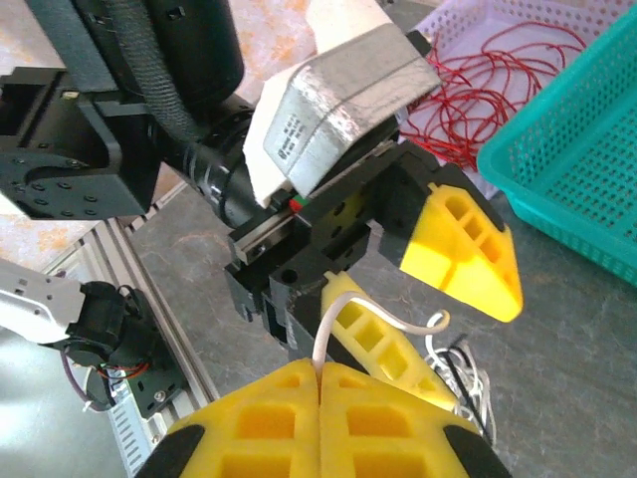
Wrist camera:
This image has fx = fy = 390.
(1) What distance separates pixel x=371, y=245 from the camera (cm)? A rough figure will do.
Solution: 51 cm
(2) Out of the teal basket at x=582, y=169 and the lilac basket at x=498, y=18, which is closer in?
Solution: the teal basket
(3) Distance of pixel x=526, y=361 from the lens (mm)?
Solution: 385 mm
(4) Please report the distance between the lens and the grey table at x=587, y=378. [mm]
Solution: 361 mm
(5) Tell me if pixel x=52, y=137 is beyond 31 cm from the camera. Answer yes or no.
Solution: no
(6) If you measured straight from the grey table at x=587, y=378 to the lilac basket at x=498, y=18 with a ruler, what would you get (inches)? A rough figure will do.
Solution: 22 in
